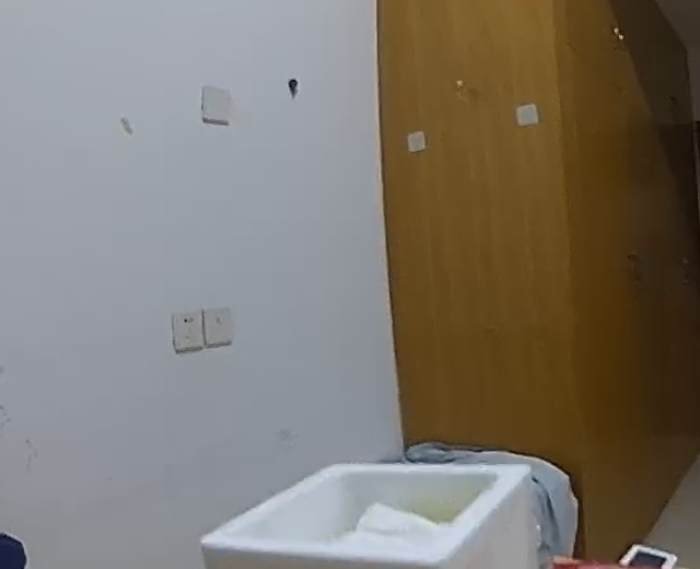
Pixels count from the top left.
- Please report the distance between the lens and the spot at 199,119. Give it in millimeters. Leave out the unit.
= 1561
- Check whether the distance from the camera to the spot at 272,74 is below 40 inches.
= no
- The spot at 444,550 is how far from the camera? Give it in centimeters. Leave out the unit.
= 32.4
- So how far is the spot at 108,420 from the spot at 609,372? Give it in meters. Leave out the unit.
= 1.502
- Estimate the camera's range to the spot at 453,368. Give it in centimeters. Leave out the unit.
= 199.5
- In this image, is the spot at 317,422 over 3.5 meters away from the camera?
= no
